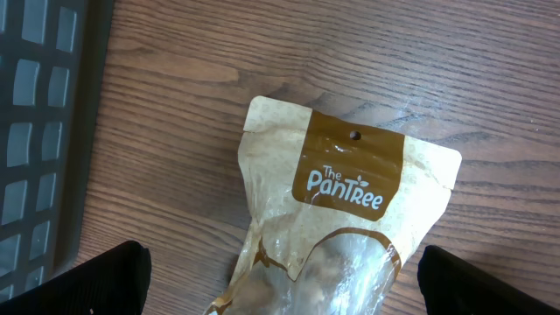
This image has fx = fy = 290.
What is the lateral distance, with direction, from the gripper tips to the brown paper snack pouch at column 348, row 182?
Right: 4.4 cm
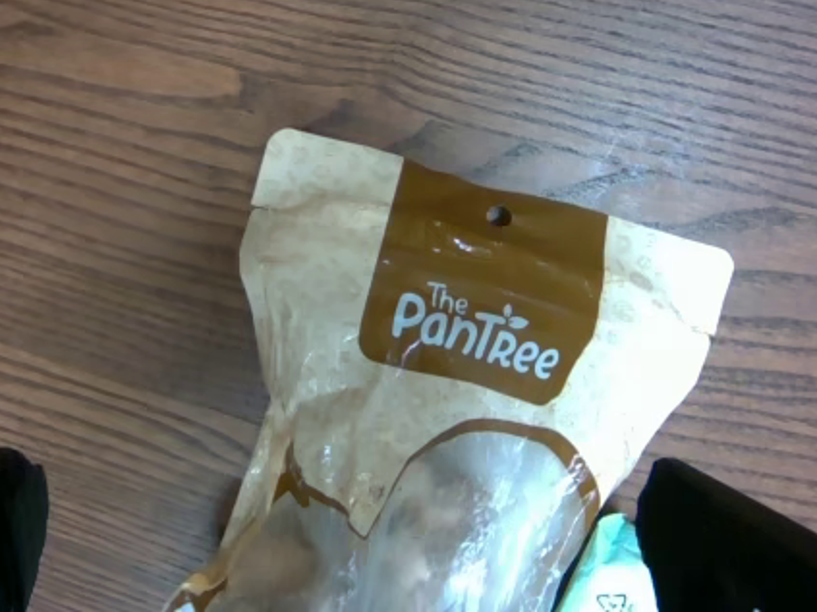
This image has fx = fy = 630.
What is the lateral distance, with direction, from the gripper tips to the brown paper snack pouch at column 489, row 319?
Right: 4.6 cm
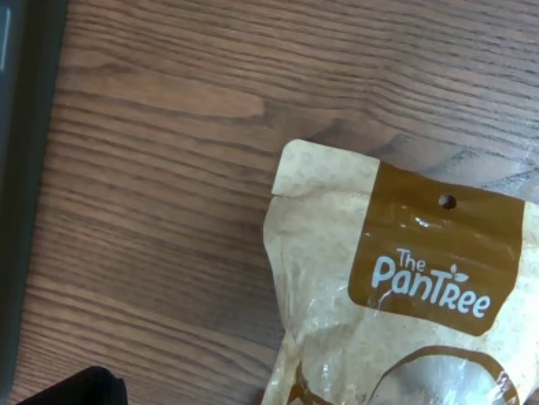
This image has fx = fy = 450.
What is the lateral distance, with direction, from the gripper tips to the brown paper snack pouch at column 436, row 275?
Right: 4.4 cm
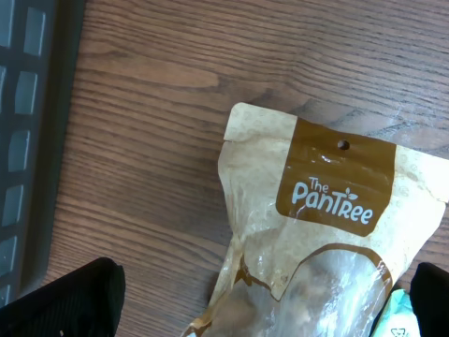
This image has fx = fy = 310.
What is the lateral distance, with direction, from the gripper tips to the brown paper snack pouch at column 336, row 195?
Right: 4.4 cm
